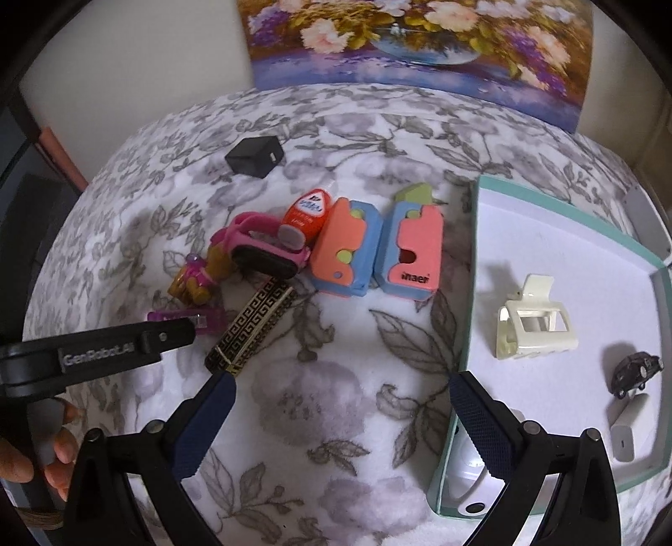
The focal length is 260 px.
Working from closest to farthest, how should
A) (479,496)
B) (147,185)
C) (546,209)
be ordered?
(479,496) → (546,209) → (147,185)

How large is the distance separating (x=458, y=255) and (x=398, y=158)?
0.11 meters

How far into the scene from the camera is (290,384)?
0.15 meters

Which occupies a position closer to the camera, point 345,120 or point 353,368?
point 353,368

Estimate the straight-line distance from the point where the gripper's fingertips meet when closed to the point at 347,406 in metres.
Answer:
0.03

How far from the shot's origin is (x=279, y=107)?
31.2 cm

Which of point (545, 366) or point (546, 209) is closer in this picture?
point (545, 366)

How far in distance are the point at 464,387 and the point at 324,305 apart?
0.349ft

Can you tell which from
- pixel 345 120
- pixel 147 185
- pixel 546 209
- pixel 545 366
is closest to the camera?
pixel 545 366

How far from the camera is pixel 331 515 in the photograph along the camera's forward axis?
0.385ft

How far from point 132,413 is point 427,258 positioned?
0.27 m

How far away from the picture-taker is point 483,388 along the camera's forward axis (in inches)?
3.37

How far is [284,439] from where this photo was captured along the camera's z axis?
0.463 ft

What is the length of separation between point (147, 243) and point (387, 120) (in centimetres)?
30.8

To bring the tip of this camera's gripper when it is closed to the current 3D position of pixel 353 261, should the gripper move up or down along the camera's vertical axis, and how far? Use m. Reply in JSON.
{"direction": "up", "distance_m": 0.058}

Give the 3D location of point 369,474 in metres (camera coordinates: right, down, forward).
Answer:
(0.017, 0.106, 0.127)

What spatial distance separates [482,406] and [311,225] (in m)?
0.15

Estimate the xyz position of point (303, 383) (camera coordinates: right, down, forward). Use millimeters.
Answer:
(-23, 55, 155)

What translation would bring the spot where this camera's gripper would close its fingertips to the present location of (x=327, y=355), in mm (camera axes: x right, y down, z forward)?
(-9, 1, 31)

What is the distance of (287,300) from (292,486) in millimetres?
123

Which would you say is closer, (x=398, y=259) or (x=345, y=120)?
(x=398, y=259)

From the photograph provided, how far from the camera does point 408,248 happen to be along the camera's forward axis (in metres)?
0.16

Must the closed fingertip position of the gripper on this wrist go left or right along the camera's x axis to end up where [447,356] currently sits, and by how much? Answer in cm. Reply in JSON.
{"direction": "right", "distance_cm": 6.6}

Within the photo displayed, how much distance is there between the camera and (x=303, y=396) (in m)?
0.15

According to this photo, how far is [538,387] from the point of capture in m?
0.13

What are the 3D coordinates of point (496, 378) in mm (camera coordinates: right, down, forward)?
(98, 52, 136)

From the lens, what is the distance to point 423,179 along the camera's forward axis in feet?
0.68
